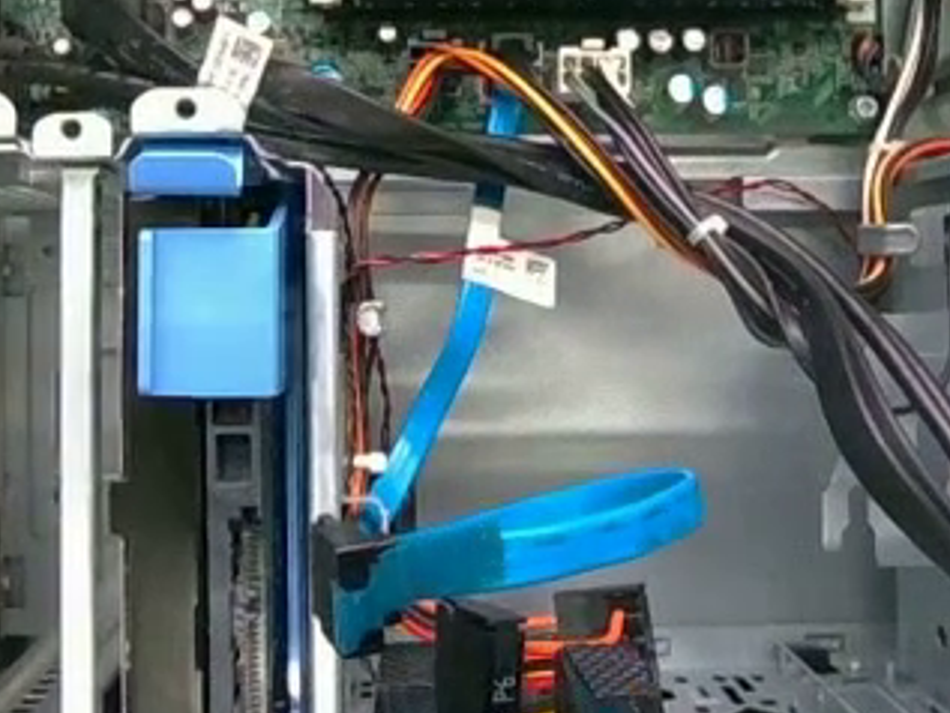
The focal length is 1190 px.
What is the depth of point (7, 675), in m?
0.278
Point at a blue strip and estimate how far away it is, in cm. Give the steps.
Position in the image: (600, 525)
Opposite edges: (499, 511), (524, 585)
Apparent size = sqrt((524 - 499)^2 + (585 - 511)^2) = 78 px
Real size: about 1.0 cm
Depth = focal length * real size / apparent size = 1190 * 1.0 / 78 = 15.3 cm
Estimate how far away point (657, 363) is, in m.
0.344
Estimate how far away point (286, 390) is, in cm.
19.2
